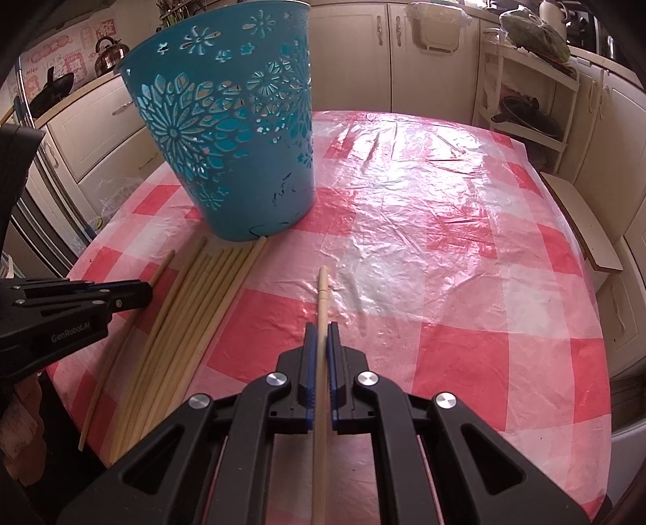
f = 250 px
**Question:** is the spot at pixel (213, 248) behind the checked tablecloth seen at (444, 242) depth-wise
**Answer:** yes

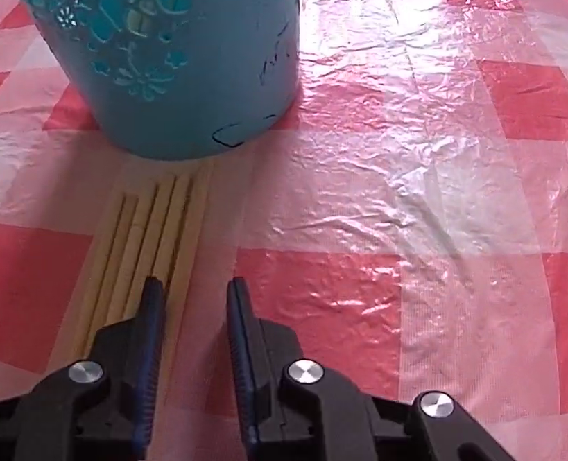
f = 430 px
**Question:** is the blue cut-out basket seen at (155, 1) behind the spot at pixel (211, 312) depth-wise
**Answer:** no

